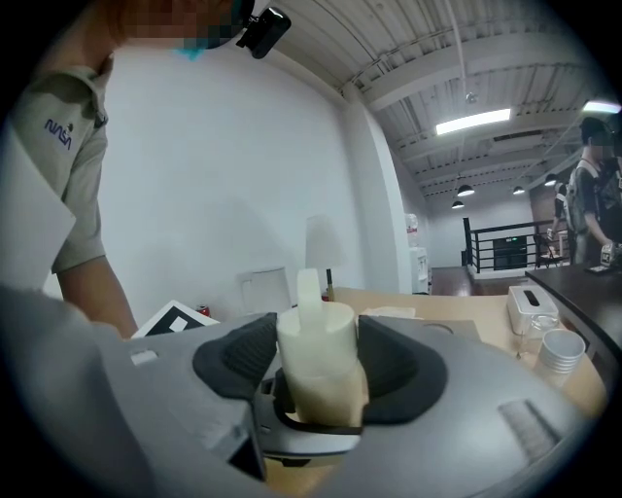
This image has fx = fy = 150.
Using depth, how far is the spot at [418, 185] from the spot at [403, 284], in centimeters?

It's about 389.5 cm.

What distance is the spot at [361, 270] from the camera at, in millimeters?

It's roughly 1115 mm from the lens.

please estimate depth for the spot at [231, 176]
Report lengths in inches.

Close to 20.7 in.

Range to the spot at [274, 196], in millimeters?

Roughly 660 mm.

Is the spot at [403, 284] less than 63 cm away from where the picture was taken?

no

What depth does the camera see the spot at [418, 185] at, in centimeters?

I'd say 359.2 cm.

